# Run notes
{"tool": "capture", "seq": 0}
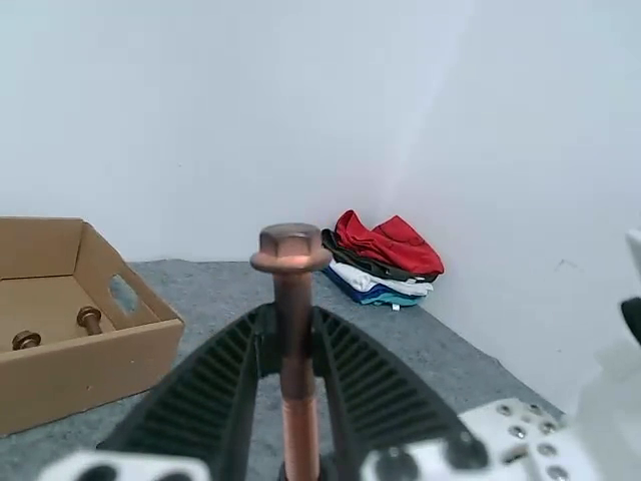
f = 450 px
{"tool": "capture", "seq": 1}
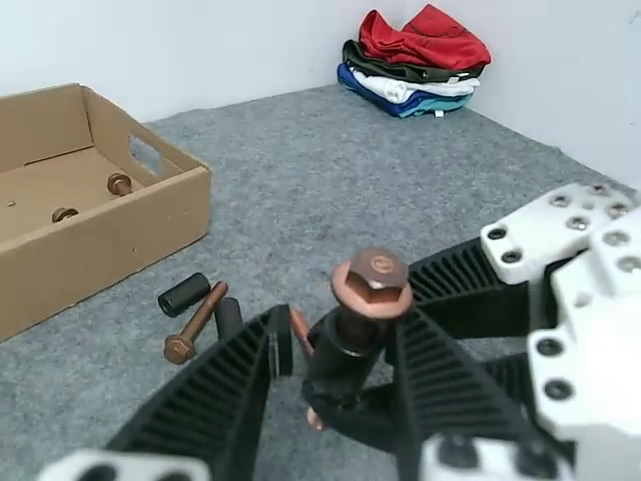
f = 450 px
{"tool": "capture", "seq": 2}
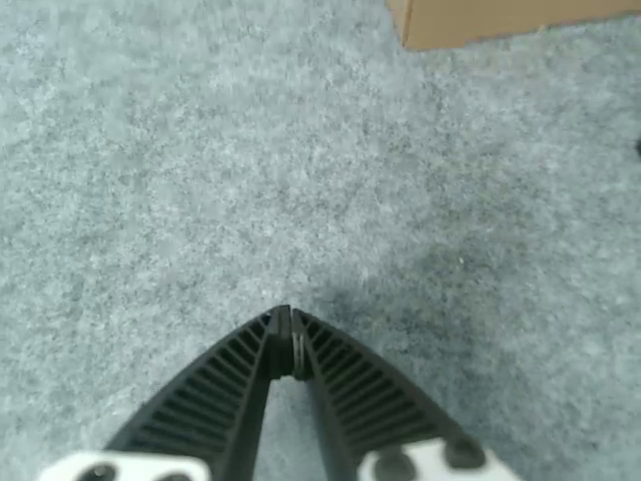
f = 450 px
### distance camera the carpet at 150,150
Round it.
8in.

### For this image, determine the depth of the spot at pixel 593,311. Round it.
7in.

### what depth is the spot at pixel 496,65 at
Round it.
8in.

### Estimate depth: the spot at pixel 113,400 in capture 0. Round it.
14in.

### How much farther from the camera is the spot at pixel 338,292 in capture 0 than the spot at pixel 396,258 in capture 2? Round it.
22in.

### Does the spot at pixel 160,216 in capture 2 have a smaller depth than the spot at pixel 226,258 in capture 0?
Yes.

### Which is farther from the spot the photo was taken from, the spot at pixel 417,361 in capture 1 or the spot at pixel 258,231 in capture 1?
The spot at pixel 258,231 in capture 1.

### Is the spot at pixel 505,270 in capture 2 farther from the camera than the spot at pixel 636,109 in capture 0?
No.

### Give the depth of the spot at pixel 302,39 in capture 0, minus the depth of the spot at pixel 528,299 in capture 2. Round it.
16in.

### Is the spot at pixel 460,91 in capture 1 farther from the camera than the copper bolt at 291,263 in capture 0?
Yes.

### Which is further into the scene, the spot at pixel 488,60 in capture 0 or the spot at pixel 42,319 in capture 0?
The spot at pixel 488,60 in capture 0.

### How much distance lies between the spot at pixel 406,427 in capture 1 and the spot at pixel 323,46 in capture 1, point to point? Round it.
28in.

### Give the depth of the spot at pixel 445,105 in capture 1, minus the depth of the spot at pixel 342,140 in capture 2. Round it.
18in.

